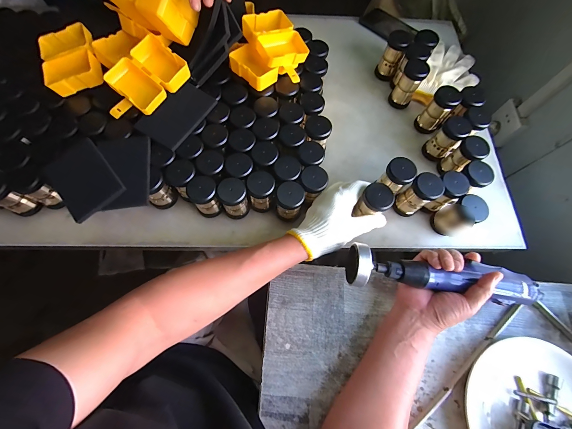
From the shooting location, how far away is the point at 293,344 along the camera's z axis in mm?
397

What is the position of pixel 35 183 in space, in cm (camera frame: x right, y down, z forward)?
(-38.1, -4.7, 39.5)

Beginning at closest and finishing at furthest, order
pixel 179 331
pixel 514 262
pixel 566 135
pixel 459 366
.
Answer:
pixel 179 331, pixel 459 366, pixel 566 135, pixel 514 262

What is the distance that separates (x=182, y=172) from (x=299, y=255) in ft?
0.742

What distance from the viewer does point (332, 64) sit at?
603mm

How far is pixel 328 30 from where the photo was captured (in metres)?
0.640

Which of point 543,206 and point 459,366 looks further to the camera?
point 543,206

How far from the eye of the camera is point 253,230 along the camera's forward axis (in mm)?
454

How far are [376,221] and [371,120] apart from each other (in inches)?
9.84

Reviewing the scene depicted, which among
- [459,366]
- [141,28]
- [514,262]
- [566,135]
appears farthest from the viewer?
[514,262]

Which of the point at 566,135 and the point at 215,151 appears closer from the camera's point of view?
the point at 215,151

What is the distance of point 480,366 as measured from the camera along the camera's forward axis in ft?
1.304

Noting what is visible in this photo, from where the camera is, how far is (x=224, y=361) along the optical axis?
19.49 inches

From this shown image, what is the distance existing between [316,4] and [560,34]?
2.005 m

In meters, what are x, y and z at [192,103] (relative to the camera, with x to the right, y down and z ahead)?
(-0.159, -0.189, 0.441)

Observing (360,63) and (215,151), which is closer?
(215,151)

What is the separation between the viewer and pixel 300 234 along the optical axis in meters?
0.386

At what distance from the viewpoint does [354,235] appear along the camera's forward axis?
15.88 inches

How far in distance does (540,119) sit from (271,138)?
615mm

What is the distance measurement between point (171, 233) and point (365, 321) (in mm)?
355

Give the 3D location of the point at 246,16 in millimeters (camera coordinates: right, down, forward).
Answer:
(-69, -344, 451)

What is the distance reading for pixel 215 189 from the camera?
40.0 centimetres

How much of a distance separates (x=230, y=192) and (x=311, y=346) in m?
0.266
